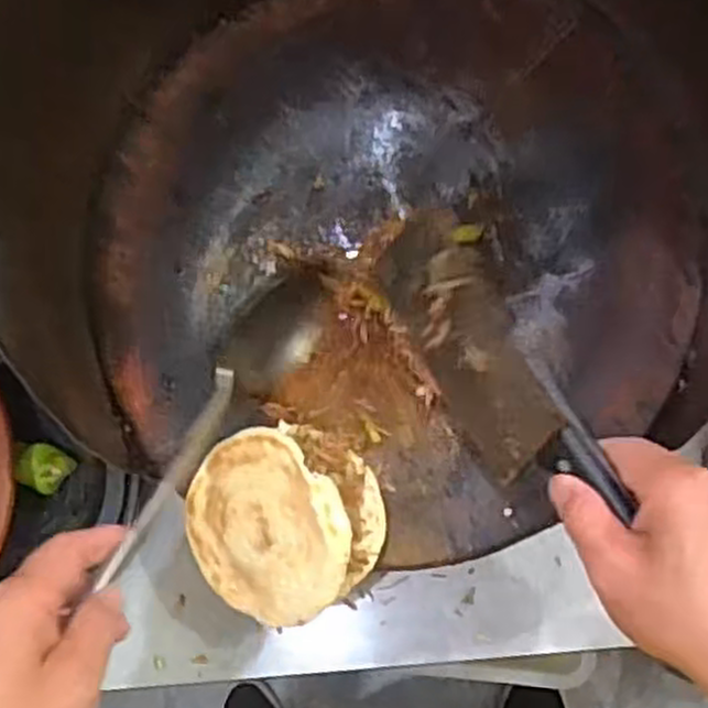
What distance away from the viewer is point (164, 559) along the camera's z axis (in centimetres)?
59.4

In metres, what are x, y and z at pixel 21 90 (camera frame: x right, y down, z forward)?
(-0.164, -0.125, 0.448)

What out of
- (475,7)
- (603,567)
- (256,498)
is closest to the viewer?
(603,567)

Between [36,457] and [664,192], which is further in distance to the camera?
[36,457]

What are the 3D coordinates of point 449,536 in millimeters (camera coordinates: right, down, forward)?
(57, 109, 507)

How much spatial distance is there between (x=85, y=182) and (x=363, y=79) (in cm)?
17.5

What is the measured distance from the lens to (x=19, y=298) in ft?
1.468

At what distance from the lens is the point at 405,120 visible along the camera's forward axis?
0.552 meters

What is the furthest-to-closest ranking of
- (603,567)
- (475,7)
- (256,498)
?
(475,7) > (256,498) > (603,567)

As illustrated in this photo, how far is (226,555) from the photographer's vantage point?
50.1 cm

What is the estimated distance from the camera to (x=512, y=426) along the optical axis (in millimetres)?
476

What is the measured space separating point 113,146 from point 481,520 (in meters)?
0.314

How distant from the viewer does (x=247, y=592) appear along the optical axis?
19.42 inches

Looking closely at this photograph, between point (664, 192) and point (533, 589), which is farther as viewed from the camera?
point (533, 589)

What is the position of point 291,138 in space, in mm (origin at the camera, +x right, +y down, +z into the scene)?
(-40, -125, 556)

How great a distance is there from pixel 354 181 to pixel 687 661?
339mm

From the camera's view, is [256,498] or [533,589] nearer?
[256,498]

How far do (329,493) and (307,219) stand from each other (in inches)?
7.42

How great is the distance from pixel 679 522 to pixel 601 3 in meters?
0.282

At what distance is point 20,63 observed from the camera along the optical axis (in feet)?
1.452

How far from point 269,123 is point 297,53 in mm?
43

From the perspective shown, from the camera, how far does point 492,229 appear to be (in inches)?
21.57

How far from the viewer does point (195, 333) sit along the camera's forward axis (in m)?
0.543
